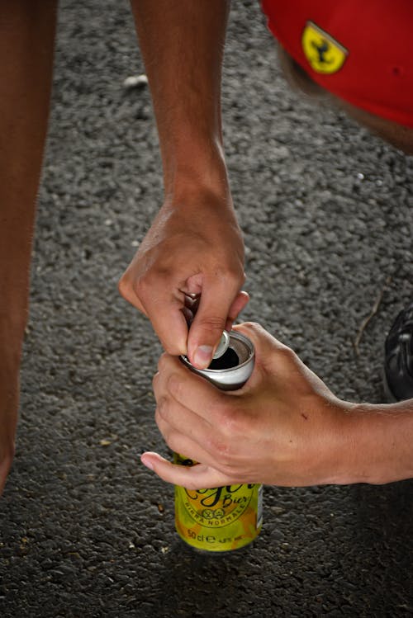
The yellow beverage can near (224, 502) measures 7 centimeters across.
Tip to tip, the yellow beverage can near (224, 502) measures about 16 centimeters.
